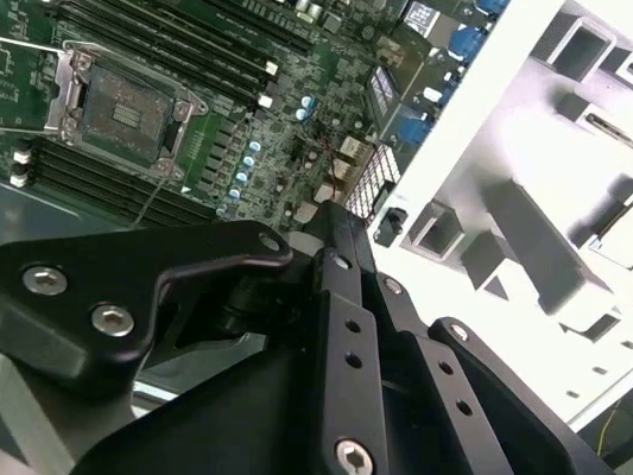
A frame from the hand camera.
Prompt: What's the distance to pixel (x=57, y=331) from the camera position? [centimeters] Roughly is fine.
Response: 6

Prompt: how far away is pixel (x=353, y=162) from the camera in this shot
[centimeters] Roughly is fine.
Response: 34

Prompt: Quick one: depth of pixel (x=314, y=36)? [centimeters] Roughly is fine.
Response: 31

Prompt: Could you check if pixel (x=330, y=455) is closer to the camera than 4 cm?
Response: No

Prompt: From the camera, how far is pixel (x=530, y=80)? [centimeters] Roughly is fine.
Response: 33

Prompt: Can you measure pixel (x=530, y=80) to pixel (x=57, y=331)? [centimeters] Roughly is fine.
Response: 35

